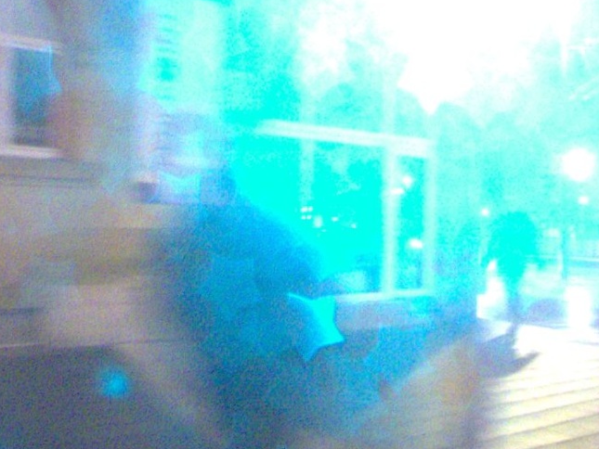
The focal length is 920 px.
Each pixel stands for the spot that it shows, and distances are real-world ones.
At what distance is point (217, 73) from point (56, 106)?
2019mm

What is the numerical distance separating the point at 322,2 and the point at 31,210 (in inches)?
218

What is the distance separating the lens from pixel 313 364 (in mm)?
8811

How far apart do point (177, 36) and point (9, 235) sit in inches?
113

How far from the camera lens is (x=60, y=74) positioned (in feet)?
29.9

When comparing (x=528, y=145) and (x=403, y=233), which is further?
(x=528, y=145)

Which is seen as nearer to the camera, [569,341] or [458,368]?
[458,368]

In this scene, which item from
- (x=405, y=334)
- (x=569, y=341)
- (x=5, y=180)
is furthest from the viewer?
(x=569, y=341)

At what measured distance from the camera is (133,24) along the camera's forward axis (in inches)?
370

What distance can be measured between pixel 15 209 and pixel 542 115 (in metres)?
74.5

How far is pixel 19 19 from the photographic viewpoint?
8761mm

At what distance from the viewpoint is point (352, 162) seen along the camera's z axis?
17.2m

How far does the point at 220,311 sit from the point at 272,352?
4.20ft

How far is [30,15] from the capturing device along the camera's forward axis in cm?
888

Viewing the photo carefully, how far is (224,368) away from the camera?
8154mm

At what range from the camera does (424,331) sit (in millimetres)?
11874

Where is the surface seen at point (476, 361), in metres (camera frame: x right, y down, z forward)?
(1.79, 1.35, 9.71)

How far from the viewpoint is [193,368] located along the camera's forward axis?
26.4 feet

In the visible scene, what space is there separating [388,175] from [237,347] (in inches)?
166

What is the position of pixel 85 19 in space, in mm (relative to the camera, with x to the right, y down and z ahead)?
(-2137, -1978, 9027)

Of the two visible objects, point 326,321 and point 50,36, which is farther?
point 326,321

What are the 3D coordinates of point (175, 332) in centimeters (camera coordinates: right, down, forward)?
(-135, 112, 986)

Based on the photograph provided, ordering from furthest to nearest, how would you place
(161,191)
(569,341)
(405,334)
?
(569,341), (405,334), (161,191)
